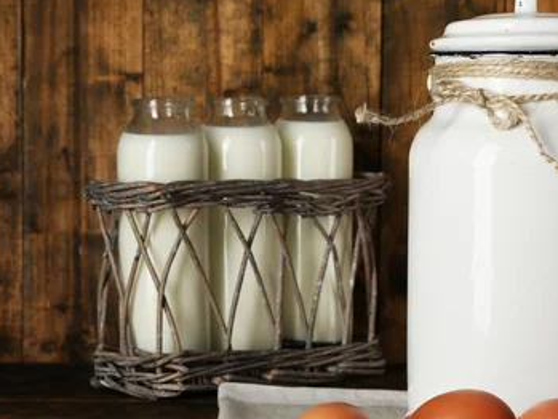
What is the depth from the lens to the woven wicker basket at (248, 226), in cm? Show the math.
Edge pixels: (97, 285), (378, 285)
Real size across the view ≈ 28.4 cm
Size in pixels = 378 - 97 = 281 px
Focal length ≈ 1250 px
Depth = focal length * real size / size in pixels = 1250 * 28.4 / 281 = 126.3 cm
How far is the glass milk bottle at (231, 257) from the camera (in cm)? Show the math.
Edge pixels: (241, 97), (250, 349)
Real size across the view ≈ 26.0 cm
Size in pixels = sqrt((250 - 241)^2 + (349 - 97)^2) = 252 px
Depth = focal length * real size / size in pixels = 1250 * 26.0 / 252 = 129.0 cm
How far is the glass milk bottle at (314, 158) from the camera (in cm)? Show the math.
Edge pixels: (314, 94), (323, 343)
Real size across the view ≈ 26.1 cm
Size in pixels = sqrt((323 - 314)^2 + (343 - 94)^2) = 249 px
Depth = focal length * real size / size in pixels = 1250 * 26.1 / 249 = 131.0 cm
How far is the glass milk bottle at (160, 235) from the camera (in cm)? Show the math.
Edge pixels: (160, 97), (165, 353)
Real size across the view ≈ 25.7 cm
Size in pixels = sqrt((165 - 160)^2 + (353 - 97)^2) = 256 px
Depth = focal length * real size / size in pixels = 1250 * 25.7 / 256 = 125.5 cm
